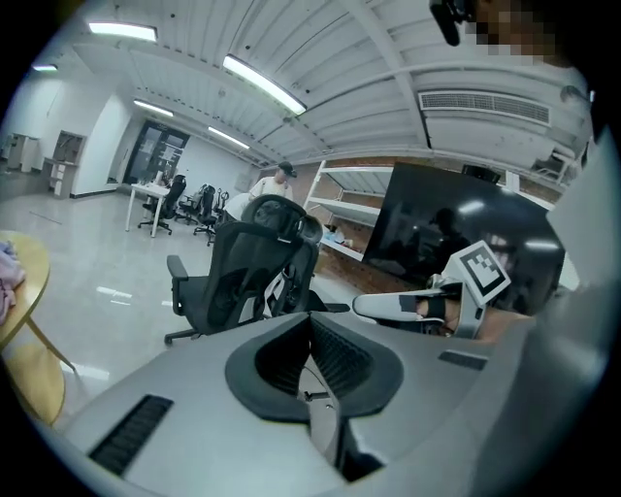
<question>How far does the black office chair at (250, 271) sit from point (284, 301)?
[A] 0.793 meters
[B] 0.219 meters
[C] 0.417 meters</question>
<answer>C</answer>
<question>the depth at the black office chair at (250, 271)?
[A] 0.329 meters
[B] 0.724 meters
[C] 0.150 meters</question>
<answer>B</answer>
<question>Tell me which of point (416, 222) and point (284, 301) is more distant from the lens.
[A] point (416, 222)
[B] point (284, 301)</question>
<answer>B</answer>
<question>what depth is point (352, 157) at
[A] 2.347 meters
[B] 1.218 meters</question>
<answer>A</answer>
<question>I'm wondering how far point (391, 231) is from point (309, 133).
[A] 2.779 meters
[B] 1.442 meters</question>
<answer>A</answer>
<question>I'd like the distance from the camera to point (309, 133).
[A] 1.194 meters
[B] 2.518 meters</question>
<answer>B</answer>
<question>Report the depth value at point (391, 231).
[A] 7.226 meters
[B] 0.805 meters
[C] 3.476 meters
[D] 1.672 meters</question>
<answer>B</answer>
<question>Compared with point (385, 143), is point (306, 267) closer to the camera?
[A] No
[B] Yes</question>
<answer>B</answer>
